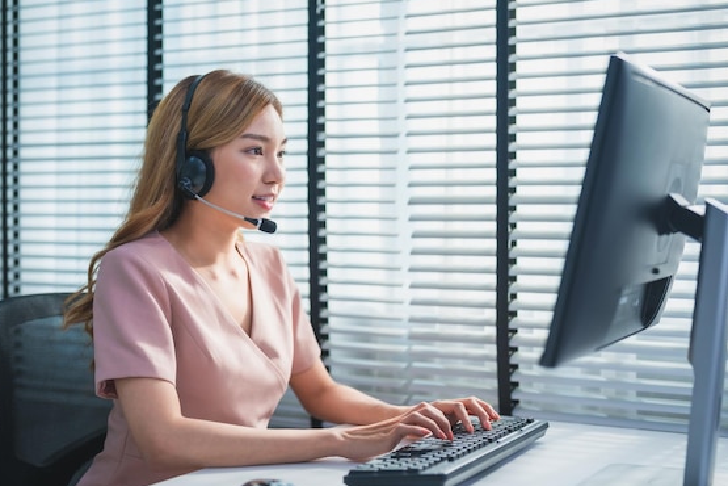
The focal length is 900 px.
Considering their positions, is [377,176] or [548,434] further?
[377,176]

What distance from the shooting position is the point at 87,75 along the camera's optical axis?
2.83 meters

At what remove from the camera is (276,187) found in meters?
1.88

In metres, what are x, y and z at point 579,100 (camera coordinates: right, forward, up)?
(0.51, 2.15, 0.34)

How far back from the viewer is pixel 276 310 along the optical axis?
198 centimetres

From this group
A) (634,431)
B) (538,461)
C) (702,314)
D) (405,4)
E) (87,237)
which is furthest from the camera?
(87,237)

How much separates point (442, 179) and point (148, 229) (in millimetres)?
789

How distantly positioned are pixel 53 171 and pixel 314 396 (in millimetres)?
1326

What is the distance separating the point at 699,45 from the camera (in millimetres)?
2004

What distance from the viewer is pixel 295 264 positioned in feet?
8.14

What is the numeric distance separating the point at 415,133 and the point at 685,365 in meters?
0.85

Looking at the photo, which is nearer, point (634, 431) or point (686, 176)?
point (686, 176)

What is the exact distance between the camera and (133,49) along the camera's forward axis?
109 inches

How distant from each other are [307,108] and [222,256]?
27.0 inches

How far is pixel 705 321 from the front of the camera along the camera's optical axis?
4.05 ft

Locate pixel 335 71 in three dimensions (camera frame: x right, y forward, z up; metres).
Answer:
(-0.08, 2.42, 0.46)

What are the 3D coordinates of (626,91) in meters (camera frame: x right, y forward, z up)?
(0.32, 1.09, 0.18)

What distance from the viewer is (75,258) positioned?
2.79 m

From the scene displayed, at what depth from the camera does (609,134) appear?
3.54 ft

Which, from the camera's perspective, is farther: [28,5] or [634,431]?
[28,5]

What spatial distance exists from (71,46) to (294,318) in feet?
4.44

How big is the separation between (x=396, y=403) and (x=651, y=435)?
2.29 ft

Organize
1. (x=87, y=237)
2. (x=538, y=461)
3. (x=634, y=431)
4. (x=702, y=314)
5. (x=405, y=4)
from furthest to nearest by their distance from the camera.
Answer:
(x=87, y=237) > (x=405, y=4) > (x=634, y=431) > (x=538, y=461) > (x=702, y=314)
